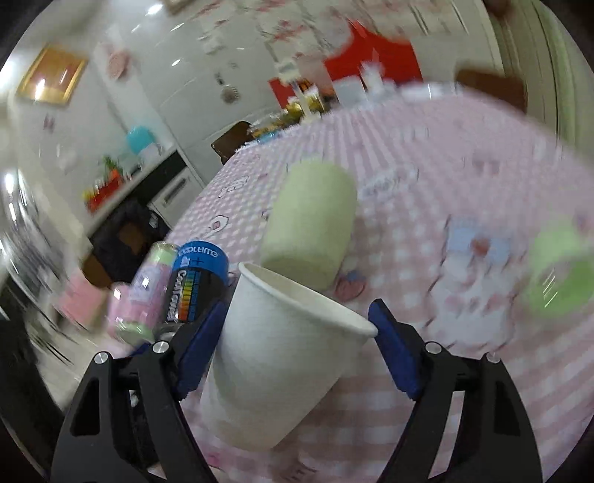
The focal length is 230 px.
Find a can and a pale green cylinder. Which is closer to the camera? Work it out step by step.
Can: pixel (141, 307), depth ≈ 19.3 cm
Pale green cylinder: pixel (306, 240), depth ≈ 16.0 cm
Comparison: 16.0 < 19.3
Answer: pale green cylinder
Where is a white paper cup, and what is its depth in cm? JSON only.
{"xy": [287, 343], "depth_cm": 7.3}
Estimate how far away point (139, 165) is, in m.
1.173
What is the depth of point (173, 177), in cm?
128.5
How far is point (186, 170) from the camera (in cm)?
140.0
